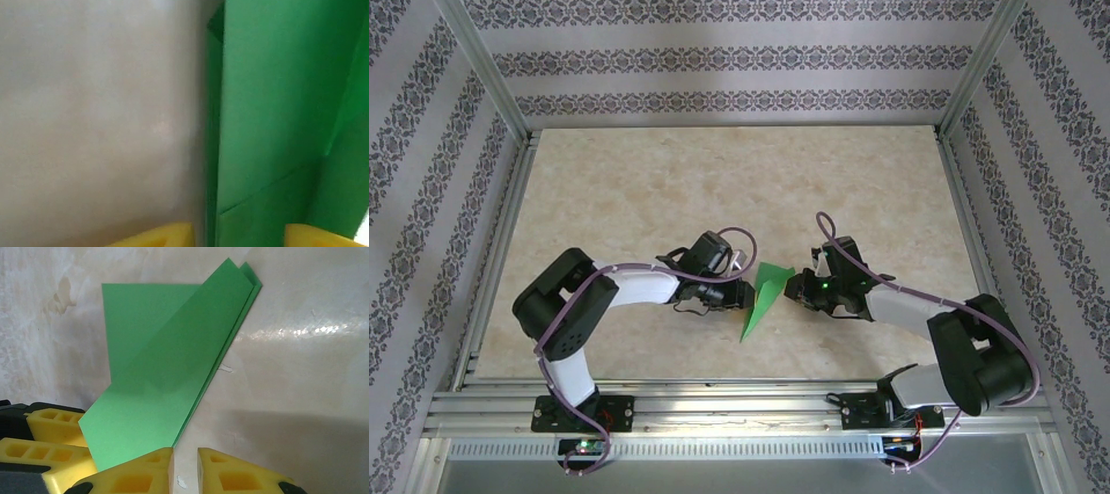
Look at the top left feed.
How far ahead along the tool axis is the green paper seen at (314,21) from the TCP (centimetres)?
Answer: 3.7 centimetres
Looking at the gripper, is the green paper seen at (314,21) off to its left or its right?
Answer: right
